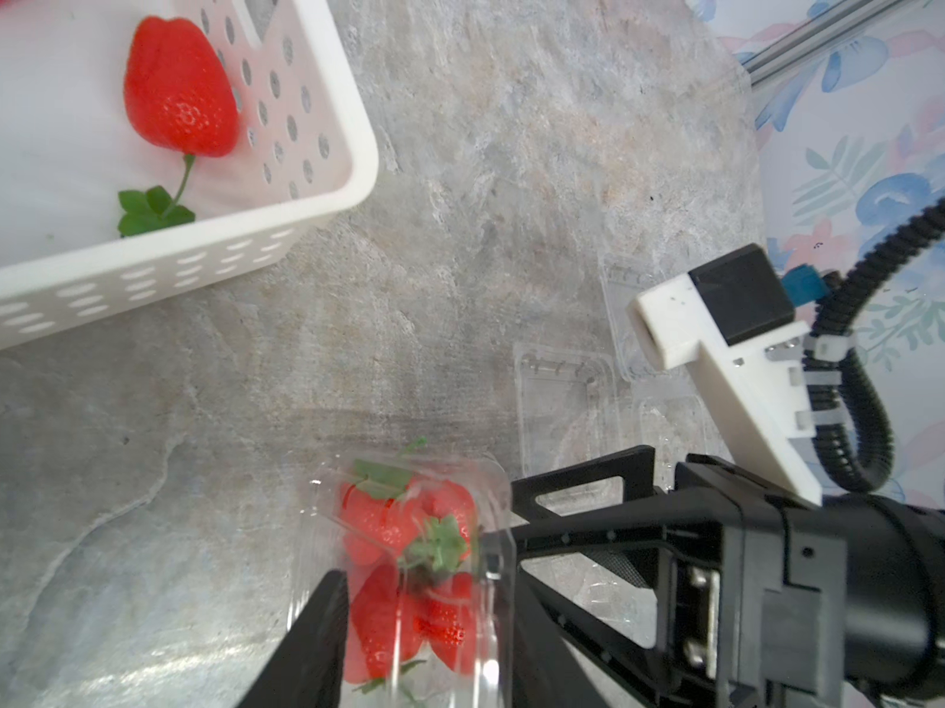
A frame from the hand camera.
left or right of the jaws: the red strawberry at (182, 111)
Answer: Left.
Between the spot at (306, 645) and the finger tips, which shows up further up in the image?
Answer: The finger tips.
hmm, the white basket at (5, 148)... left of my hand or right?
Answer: Left.
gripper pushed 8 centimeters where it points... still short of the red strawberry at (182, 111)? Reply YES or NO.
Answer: YES.
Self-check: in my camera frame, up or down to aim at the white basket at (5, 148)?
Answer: Up.
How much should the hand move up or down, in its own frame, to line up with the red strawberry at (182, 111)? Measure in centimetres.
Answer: 9.9 centimeters up.
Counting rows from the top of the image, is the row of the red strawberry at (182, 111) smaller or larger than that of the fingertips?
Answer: Smaller.
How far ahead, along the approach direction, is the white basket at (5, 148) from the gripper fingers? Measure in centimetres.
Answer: 9.5 centimeters.
